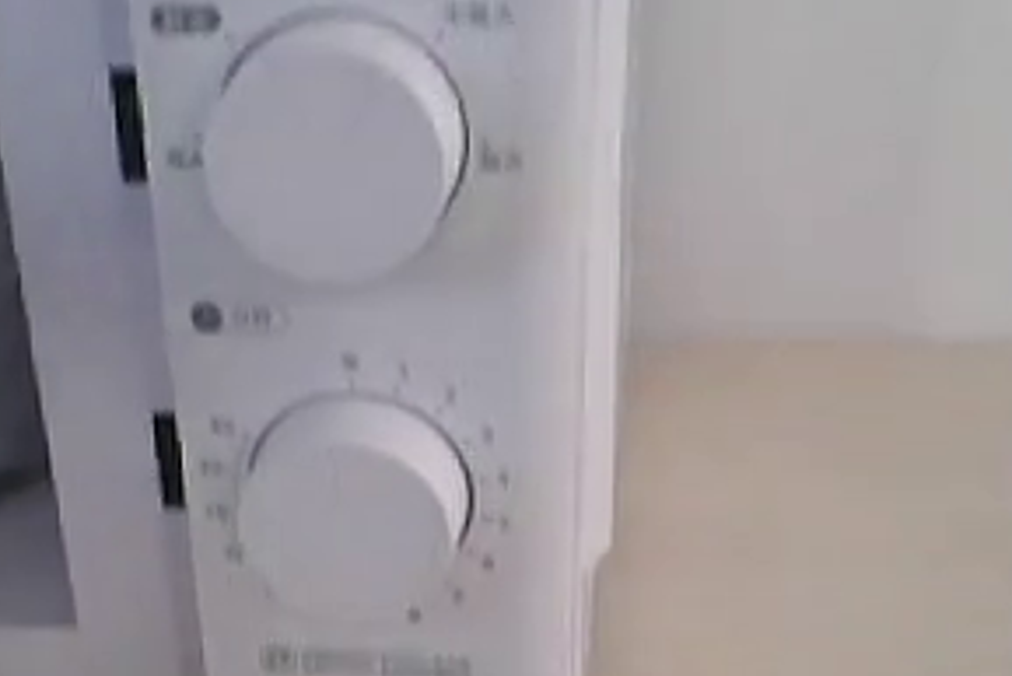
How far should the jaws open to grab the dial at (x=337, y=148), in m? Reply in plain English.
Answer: To fit around the dial at (x=337, y=148), the fingers should spread 0.044 meters.
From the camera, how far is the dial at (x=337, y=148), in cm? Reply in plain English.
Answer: The dial at (x=337, y=148) is at a depth of 29.7 centimeters.
